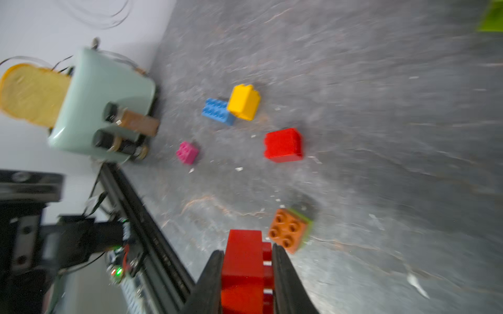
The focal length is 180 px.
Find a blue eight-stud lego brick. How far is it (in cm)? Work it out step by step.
Position in the image: (215, 111)
Edges: (216, 120), (223, 101)
Span in the image = √((223 − 216)² + (120 − 101)²) = 20 px
Physical span ≈ 3.3 cm
Distance = focal length × physical span / span in the image = 180 × 3.3 / 20 = 29.7 cm
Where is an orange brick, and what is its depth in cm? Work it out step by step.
Position in the image: (289, 227)
Edges: (272, 222), (301, 239)
Span in the image = √((301 − 272)² + (239 − 222)²) = 34 px
Physical span ≈ 3.3 cm
Distance = focal length × physical span / span in the image = 180 × 3.3 / 34 = 17.5 cm
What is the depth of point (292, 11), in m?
0.28
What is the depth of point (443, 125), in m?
0.16
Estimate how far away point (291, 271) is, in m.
0.07
